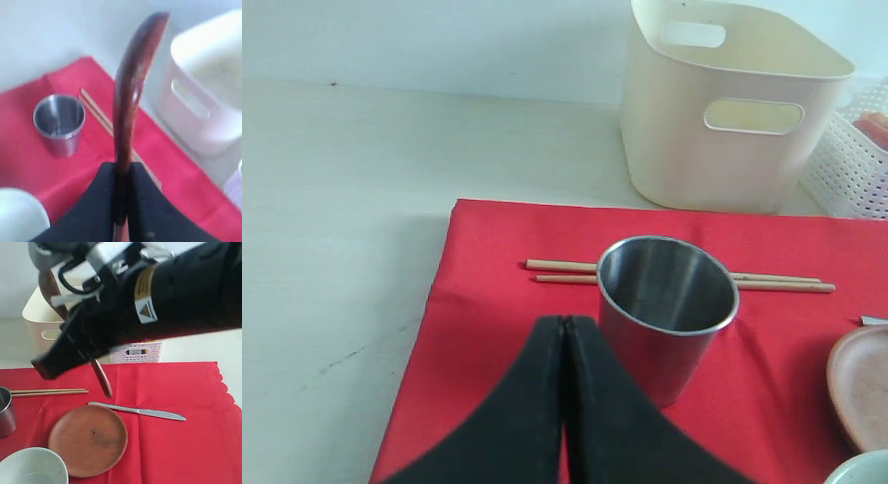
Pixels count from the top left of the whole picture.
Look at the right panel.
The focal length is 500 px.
Given the gripper's current pointing direction, how far ahead of the fingertips is the cup near 666,304? Give it in cm. Number only. 17
How far left or right should I steer the arm to line up with the cup near 666,304? Give it in cm. Number only. Use signs: + is right. 6
